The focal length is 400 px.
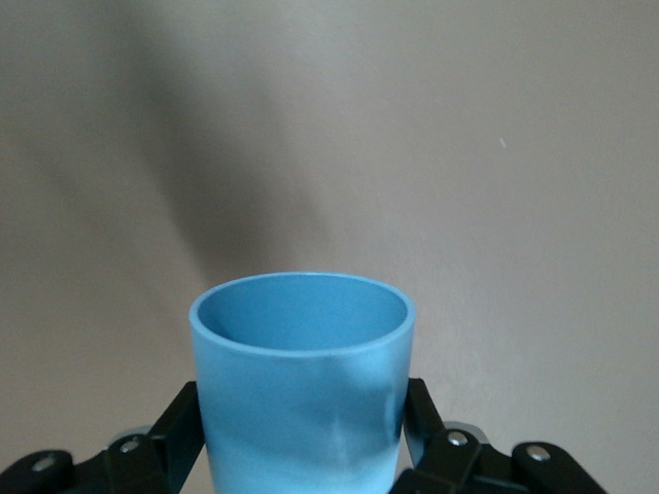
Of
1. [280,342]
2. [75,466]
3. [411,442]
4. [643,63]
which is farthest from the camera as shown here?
[643,63]

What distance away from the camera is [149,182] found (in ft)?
1.03

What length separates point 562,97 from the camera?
0.31m

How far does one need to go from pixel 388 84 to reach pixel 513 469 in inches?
10.87

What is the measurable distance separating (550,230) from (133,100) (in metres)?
0.35

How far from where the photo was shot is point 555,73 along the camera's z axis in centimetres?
30.8

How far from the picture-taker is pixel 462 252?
32.2 centimetres

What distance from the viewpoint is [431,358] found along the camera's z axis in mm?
330

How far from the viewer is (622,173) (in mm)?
317

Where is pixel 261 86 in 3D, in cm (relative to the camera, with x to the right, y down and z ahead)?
(-5.5, -12.6, 30.8)

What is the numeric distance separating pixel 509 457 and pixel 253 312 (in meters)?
0.11

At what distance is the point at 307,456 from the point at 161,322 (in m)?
0.24

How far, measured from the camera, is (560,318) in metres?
0.33

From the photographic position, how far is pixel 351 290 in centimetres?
17.6

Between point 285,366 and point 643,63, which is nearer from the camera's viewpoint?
point 285,366

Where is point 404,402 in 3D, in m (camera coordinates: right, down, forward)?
(0.026, 0.055, 0.141)

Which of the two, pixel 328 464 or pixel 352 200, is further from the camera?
pixel 352 200

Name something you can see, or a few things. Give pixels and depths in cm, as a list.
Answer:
- small light-blue cup (303, 380): 11.6 cm
